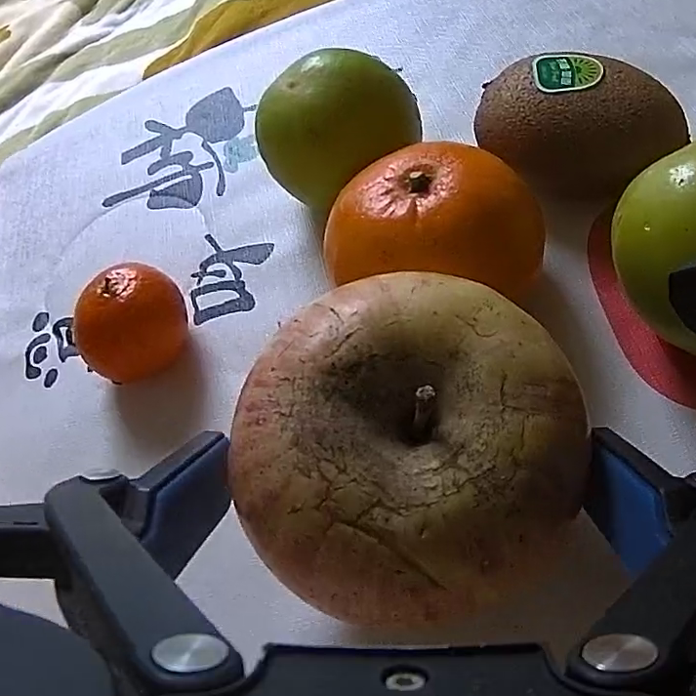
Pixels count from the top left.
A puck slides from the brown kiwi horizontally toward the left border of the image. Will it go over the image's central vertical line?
yes
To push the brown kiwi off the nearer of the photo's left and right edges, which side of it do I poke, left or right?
left
